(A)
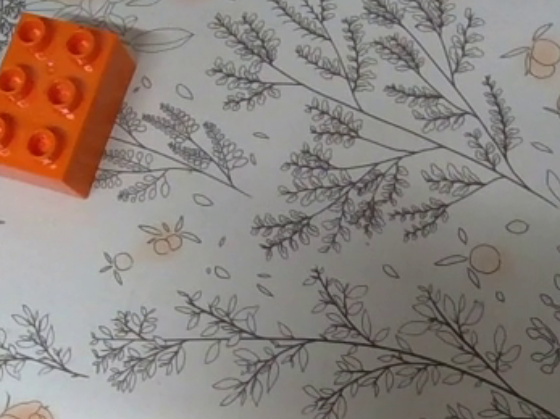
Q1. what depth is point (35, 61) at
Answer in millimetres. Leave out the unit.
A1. 192

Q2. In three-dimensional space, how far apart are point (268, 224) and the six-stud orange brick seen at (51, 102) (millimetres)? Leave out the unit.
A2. 73

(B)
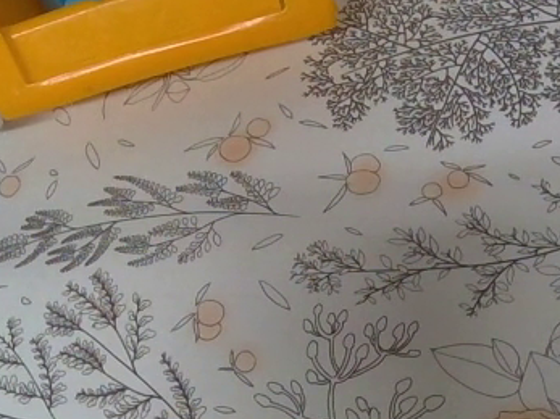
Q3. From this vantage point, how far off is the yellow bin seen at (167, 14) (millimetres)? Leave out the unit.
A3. 206

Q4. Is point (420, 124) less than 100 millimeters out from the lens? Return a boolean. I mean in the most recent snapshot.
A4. false

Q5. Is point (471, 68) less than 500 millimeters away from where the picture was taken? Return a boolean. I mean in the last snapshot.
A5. true

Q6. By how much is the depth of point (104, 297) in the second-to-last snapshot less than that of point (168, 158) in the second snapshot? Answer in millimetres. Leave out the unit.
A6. 41

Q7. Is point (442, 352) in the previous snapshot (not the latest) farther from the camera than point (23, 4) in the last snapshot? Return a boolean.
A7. false

